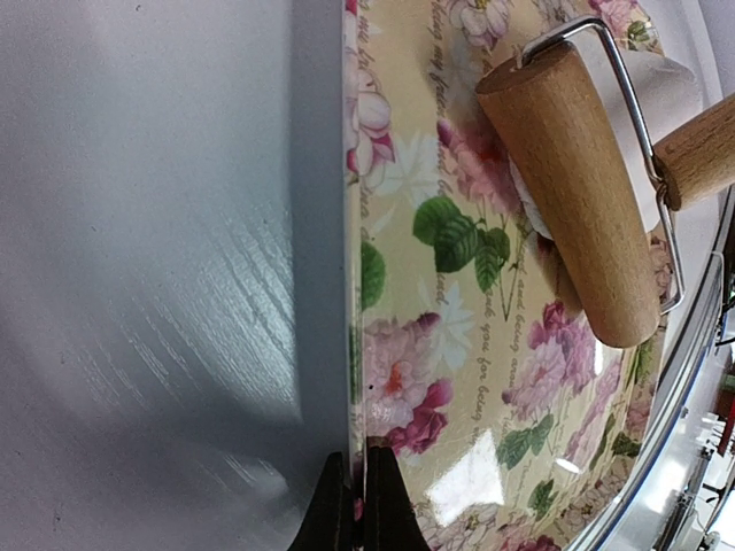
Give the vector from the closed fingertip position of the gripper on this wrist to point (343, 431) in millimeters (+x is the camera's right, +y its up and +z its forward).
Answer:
(-4, 9, 3)

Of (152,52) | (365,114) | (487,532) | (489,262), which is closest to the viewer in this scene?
(152,52)

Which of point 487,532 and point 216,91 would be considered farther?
point 487,532

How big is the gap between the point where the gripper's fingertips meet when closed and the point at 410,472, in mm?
21

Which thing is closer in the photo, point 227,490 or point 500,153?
point 227,490

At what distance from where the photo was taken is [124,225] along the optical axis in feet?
0.22

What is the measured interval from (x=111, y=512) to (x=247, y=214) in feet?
0.26

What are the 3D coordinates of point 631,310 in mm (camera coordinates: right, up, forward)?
(94, -14, 112)

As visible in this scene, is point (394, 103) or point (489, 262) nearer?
point (394, 103)

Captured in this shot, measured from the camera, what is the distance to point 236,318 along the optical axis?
8.0cm

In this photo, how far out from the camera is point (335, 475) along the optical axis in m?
0.08

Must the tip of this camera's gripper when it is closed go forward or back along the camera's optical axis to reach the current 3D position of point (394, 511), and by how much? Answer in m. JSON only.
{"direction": "back", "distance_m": 0.028}

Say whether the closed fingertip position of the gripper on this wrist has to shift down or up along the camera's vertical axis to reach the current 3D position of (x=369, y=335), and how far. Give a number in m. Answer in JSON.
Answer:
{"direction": "up", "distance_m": 0.036}

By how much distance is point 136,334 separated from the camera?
7.0cm

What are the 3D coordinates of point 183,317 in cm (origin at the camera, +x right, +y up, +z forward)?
(-3.6, -1.0, 7.5)

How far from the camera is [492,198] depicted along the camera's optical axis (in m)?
0.11

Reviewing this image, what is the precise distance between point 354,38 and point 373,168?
0.03m

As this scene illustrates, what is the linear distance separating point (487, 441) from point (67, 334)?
0.13m

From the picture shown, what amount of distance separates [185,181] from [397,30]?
2.59 inches

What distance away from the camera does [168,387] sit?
2.92 inches

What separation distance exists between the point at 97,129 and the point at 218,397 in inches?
2.46

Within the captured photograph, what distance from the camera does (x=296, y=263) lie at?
0.09 m

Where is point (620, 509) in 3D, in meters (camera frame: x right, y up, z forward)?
(0.204, -0.187, 0.216)

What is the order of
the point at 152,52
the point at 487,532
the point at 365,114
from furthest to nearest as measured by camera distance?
the point at 487,532
the point at 365,114
the point at 152,52

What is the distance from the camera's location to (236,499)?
0.274ft

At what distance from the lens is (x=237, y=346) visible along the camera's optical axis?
0.266 ft

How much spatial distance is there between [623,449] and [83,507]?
0.28 meters
